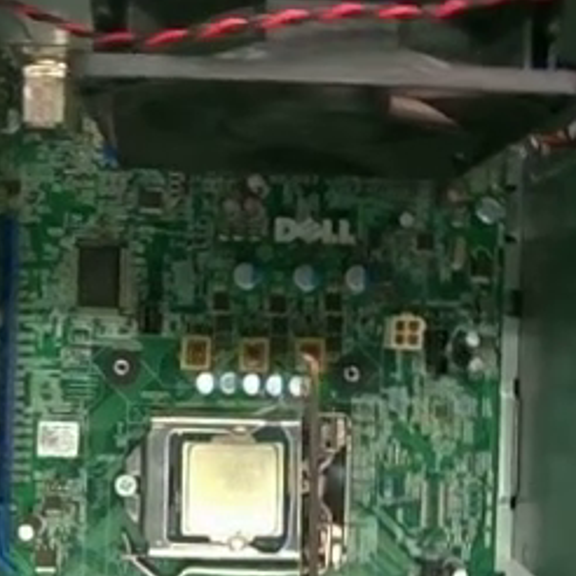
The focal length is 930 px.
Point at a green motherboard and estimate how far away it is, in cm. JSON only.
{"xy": [40, 359], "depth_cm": 30.0}
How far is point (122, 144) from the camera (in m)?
0.22
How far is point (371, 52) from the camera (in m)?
0.16
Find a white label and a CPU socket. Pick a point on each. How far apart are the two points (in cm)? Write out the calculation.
White label: pixel (57, 441), depth ≈ 30.0 cm
CPU socket: pixel (218, 474), depth ≈ 29.7 cm
Gap in the image plane ≈ 5.3 cm
Depth gap = 30.0 - 29.7 = 0.3 cm
Straight-line distance = √(gap in the image plane² + depth gap²) = √(5.3² + 0.3²) = 5.3 cm
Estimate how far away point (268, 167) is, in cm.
26.3
